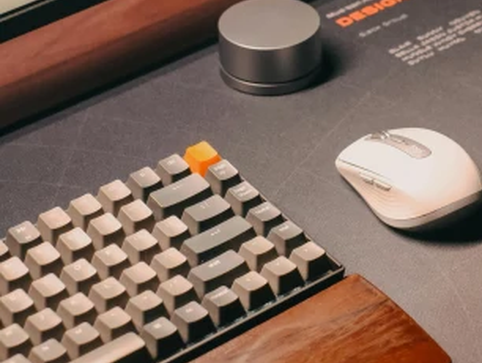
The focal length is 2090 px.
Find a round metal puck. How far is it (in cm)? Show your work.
Location: (270, 46)
Edges: (219, 48), (322, 44)
Size in the image = sqrt((322 - 219)^2 + (48 - 44)^2) = 103 px
Actual size ≈ 6.4 cm
Depth = focal length * actual size / size in the image = 2090 * 6.4 / 103 = 129.9 cm
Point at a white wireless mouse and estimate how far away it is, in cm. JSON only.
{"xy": [413, 177], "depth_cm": 118.3}
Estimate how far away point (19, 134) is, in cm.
127.3
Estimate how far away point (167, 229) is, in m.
1.149
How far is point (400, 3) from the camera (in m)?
1.398
